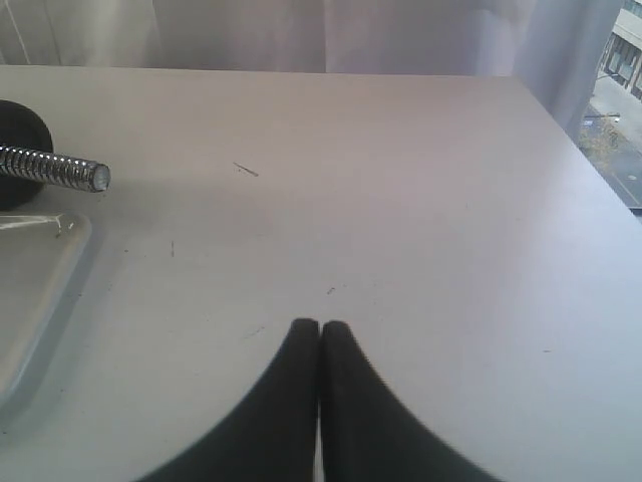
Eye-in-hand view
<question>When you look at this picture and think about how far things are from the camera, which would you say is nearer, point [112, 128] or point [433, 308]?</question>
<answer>point [433, 308]</answer>
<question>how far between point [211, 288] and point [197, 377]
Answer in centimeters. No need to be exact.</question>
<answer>7 cm</answer>
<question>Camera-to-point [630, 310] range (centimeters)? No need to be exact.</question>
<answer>33 cm</answer>
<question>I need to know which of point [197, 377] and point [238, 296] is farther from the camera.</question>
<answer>point [238, 296]</answer>
